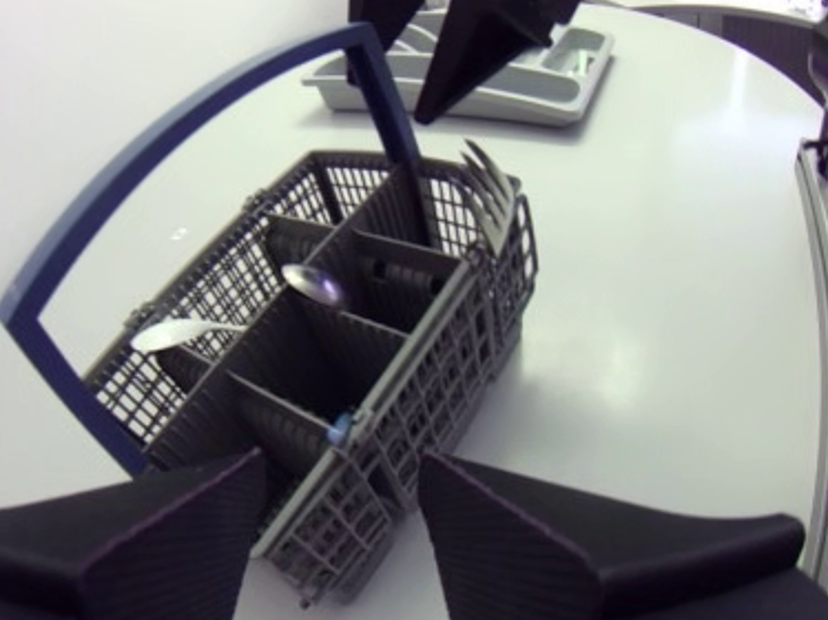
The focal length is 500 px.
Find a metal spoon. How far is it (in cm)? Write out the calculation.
Location: (311, 282)
Edges: (284, 268), (346, 299)
Size in the image = √((346 - 284)² + (299 - 268)²) = 69 px
Physical size ≈ 3.3 cm
Depth = focal length · physical size / size in the image = 500 · 3.3 / 69 = 23.9 cm
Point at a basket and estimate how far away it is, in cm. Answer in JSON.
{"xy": [346, 388], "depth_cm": 29.1}
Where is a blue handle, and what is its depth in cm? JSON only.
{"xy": [129, 167], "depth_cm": 14.8}
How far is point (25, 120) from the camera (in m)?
0.564
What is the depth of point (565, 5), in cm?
17.6
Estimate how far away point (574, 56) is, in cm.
56.8
